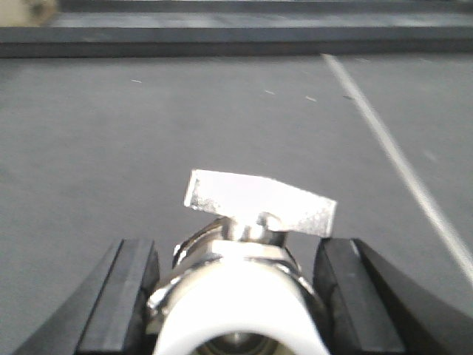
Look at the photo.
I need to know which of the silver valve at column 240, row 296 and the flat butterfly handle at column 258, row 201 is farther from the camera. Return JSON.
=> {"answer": "flat butterfly handle"}
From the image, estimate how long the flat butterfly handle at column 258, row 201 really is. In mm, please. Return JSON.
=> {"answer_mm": 45}
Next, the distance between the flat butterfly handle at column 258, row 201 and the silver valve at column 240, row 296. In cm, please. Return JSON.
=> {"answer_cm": 3.1}
